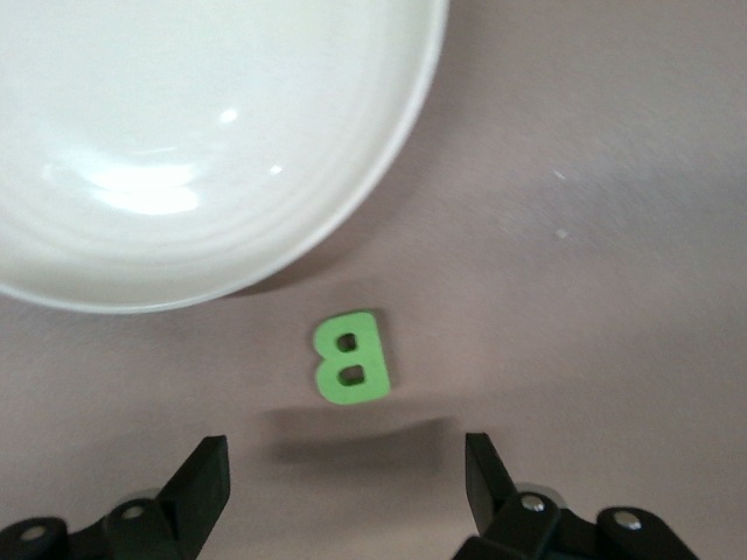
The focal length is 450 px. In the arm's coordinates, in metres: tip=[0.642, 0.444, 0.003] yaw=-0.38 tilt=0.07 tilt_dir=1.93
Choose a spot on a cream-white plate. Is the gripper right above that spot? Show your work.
Cream-white plate: pixel (190, 140)
Where the gripper would land: (347, 443)
Error right in the image ≈ -0.053 m
Error up in the image ≈ 0.110 m
Image right, in the arm's axes = (cos(yaw), sin(yaw)) = (cos(-0.38), sin(-0.38)) = (0.929, -0.371)
Image up, in the arm's axes = (-sin(yaw), cos(yaw)) = (0.371, 0.929)
Move = error right × image right + error up × image up = -0.053 × (0.929, -0.371) + 0.110 × (0.371, 0.929) = (-0.008, 0.122) m
Goal = tip + move = (0.642, 0.444) + (-0.008, 0.122) = (0.634, 0.566) m
Distance to move = √((-0.008)² + 0.122²) = 0.122 m
Lined up (within 0.02 m)? 0.122 ≥ 0.02, so no
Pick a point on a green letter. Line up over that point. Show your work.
Green letter: pixel (351, 372)
Where the gripper would land: (347, 443)
Error right in the image ≈ 0.002 m
Error up in the image ≈ 0.027 m
Image right, in the arm's axes = (cos(yaw), sin(yaw)) = (cos(-0.38), sin(-0.38)) = (0.929, -0.371)
Image up, in the arm's axes = (-sin(yaw), cos(yaw)) = (0.371, 0.929)
Move = error right × image right + error up × image up = 0.002 × (0.929, -0.371) + 0.027 × (0.371, 0.929) = (0.012, 0.024) m
Goal = tip + move = (0.642, 0.444) + (0.012, 0.024) = (0.654, 0.468) m
Distance to move = √(0.012² + 0.024²) = 0.027 m
Lined up before moving (within 0.02 m)? 0.027 ≥ 0.02, so no
